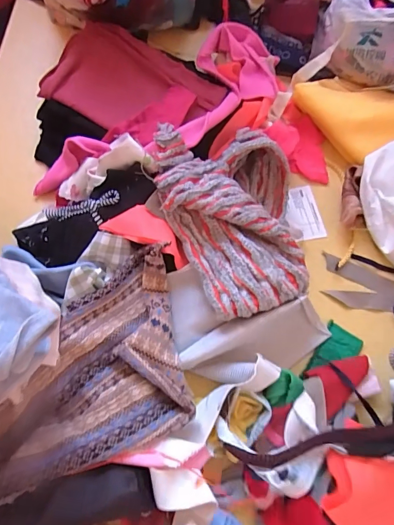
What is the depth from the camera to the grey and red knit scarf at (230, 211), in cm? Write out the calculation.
Edge pixels: (238, 131), (271, 310)
Physical size across the line of sight ~ 26.6 cm
Size in the image = sqrt((271 - 238)**2 + (310 - 131)**2) = 182 px
Focal length ~ 390 px
Depth = focal length * physical size / size in the image = 390 * 26.6 / 182 = 57.0 cm
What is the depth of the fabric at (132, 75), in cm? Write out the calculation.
Edge pixels: (70, 38), (204, 114)
Physical size across the line of sight ~ 25.3 cm
Size in the image = sqrt((204 - 70)**2 + (114 - 38)**2) = 154 px
Depth = focal length * physical size / size in the image = 390 * 25.3 / 154 = 64.1 cm
